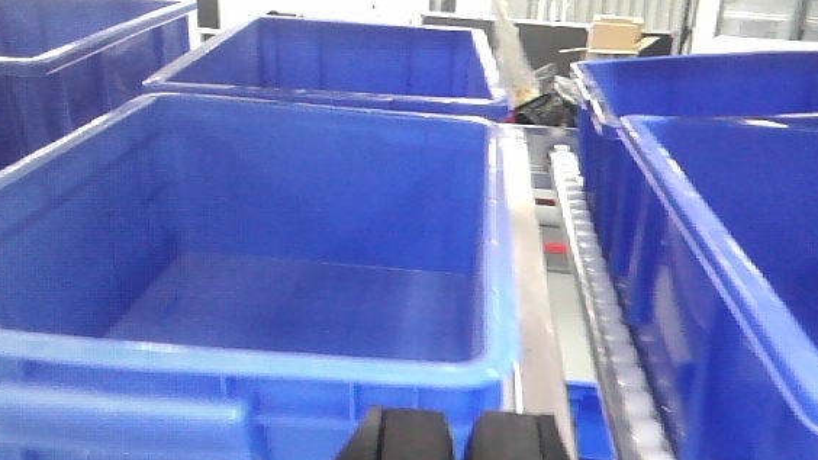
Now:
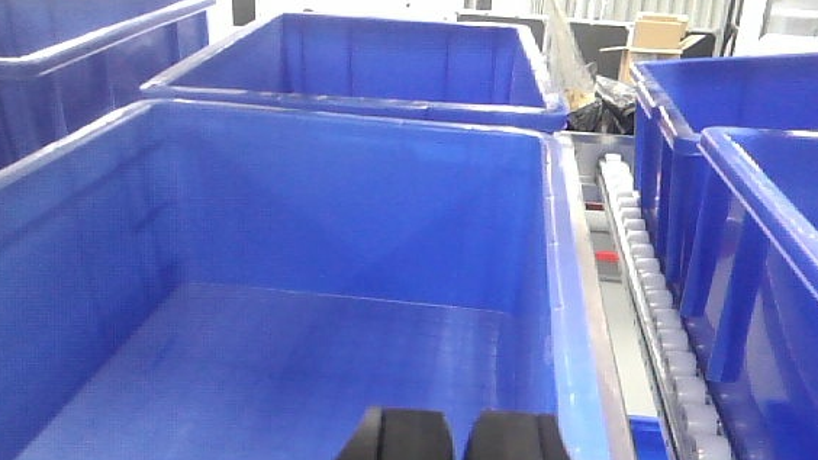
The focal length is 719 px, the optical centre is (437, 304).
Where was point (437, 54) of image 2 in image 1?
[400, 53]
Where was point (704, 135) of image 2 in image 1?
[622, 122]
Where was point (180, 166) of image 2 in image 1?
[179, 150]
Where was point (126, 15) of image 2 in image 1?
[117, 19]
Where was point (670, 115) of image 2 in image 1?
[601, 107]
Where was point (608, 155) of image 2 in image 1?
[557, 146]
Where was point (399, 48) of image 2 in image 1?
[366, 49]
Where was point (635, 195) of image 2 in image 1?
[580, 180]
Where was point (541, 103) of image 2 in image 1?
[489, 96]
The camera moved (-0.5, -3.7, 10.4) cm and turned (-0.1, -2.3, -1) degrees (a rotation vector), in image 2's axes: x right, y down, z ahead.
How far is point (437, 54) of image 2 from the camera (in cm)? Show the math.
In image 1: (400, 53)
Lens distortion: small
Corrected for the turn = (400, 53) rotated by (0.1, 2.3, 1) degrees = (433, 52)
Disparity in x = 433 - 437 = -4 px, too small to triangulate
Depth by eye ≈ 100.6 cm
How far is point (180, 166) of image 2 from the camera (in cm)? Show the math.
In image 1: (179, 150)
Lens distortion: small
Corrected for the turn = (179, 150) rotated by (0.1, 2.3, 1) degrees = (214, 147)
Disparity in x = 214 - 180 = 34 px
Pixels from centre = 214 - 437 = -223 px
Depth = (focal length * move right - pixels from centre * move ahead) / disparity = (719 * (-0.5) - (-223) * 10.4) / 34 = (-359.5 - (-2319.2)) / 34 = 1959.7 / 34 = 57.6 cm
